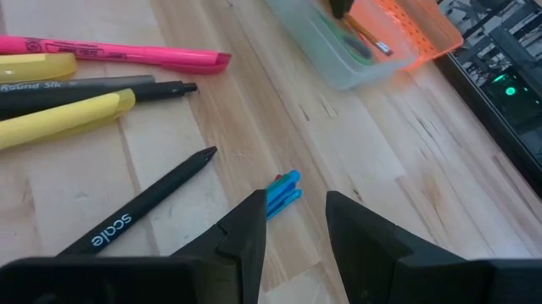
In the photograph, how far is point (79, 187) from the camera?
0.441ft

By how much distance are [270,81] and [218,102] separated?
0.057m

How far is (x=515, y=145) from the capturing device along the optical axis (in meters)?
0.371

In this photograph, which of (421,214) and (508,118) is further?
(508,118)

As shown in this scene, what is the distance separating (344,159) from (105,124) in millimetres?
172

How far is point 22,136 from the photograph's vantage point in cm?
12.6

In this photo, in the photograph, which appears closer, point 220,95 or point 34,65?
point 34,65

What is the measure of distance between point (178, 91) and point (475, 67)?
3.340 meters

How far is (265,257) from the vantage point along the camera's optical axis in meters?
0.158

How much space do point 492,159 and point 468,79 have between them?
5.12 inches

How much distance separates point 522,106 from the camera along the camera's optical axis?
7.147 feet

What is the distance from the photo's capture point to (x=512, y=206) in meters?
0.314

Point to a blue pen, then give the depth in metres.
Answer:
(283,193), 0.174 metres

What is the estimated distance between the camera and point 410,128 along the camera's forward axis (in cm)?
29.9

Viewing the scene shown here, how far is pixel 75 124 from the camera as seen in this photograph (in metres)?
0.139

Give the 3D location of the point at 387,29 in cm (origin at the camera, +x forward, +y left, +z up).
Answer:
(37.9, -16.0, 17.0)

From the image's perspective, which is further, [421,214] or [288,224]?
[421,214]

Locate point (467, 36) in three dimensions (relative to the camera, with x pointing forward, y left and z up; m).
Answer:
(2.925, -2.103, 1.234)
